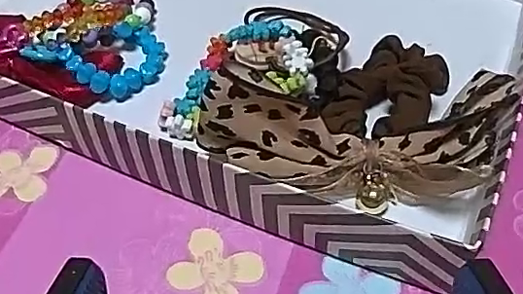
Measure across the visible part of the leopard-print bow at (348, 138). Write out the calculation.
Actual size ≈ 13.1 cm
Opposite edges: (197, 134), (504, 144)
Apparent size = √((504 - 197)² + (144 - 134)²) = 307 px
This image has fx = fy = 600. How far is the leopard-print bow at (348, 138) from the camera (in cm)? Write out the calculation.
Depth = focal length · actual size / apparent size = 600 · 13.1 / 307 = 25.6 cm
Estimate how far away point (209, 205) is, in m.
0.25
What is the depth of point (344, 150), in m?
0.24
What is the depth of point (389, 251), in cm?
21.1
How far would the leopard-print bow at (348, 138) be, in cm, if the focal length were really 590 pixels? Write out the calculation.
Depth = focal length · actual size / apparent size = 590 · 13.1 / 307 = 25.2 cm
